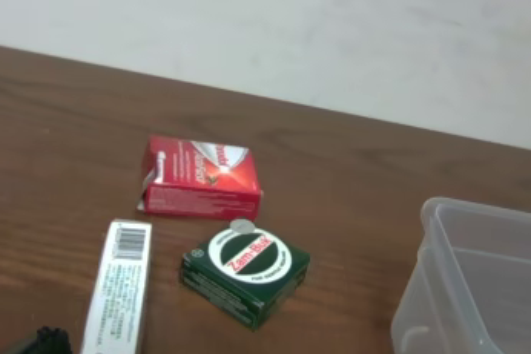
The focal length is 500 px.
**Question:** Should the operator aim the camera further left or right to push the white Panadol box seen at (112, 333) out of the frame sooner?
a) right b) left
**Answer:** a

**Question:** Turn this picture through a half turn: is the white Panadol box seen at (112, 333) then on the right or left of it?
a) right b) left
**Answer:** a

